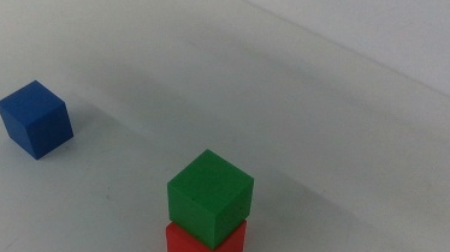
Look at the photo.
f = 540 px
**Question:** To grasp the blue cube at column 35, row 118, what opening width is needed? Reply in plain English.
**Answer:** The blue cube at column 35, row 118 is roughly 6.9 cm across.

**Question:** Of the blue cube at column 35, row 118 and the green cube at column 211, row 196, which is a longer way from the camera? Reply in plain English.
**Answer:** Looking at the blue cube at column 35, row 118 and the green cube at column 211, row 196, the one further back is the blue cube.

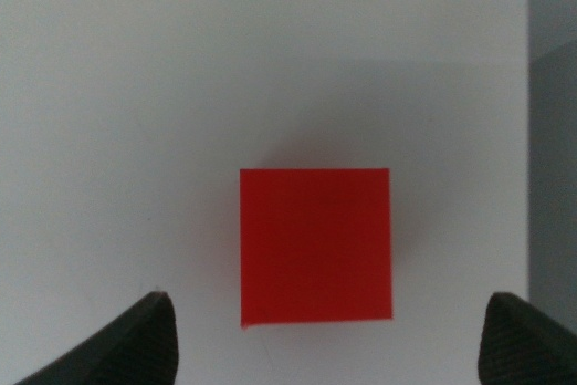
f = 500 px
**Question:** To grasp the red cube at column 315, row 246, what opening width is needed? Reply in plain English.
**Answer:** The red cube at column 315, row 246 is roughly 4.6 cm across.

